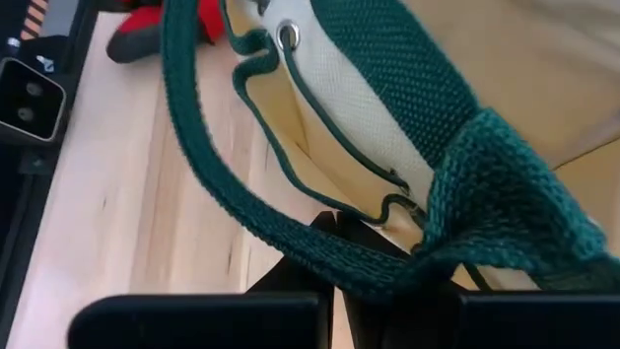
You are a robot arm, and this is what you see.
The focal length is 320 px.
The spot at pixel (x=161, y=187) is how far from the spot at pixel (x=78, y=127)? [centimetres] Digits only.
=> 8.3
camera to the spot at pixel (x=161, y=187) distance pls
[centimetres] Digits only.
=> 21.5
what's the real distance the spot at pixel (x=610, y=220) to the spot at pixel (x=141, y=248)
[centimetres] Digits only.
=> 28.5
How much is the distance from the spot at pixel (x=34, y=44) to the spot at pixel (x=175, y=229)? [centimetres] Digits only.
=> 16.9
